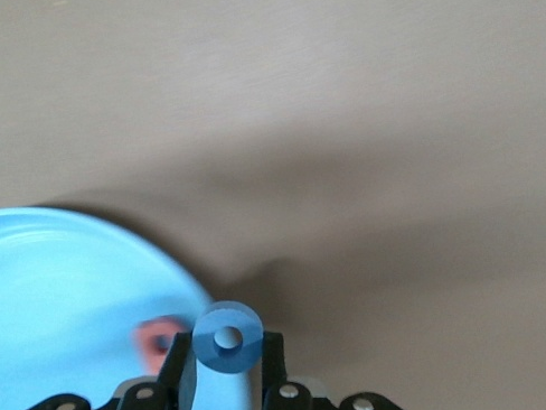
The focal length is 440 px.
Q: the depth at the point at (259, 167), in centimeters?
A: 21.1 cm
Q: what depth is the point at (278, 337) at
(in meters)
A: 0.156 m
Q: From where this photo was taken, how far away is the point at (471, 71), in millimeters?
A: 201 mm
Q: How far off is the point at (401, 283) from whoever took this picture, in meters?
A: 0.222 m
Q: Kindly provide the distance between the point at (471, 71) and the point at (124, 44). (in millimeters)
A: 162 mm
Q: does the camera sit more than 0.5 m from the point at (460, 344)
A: no
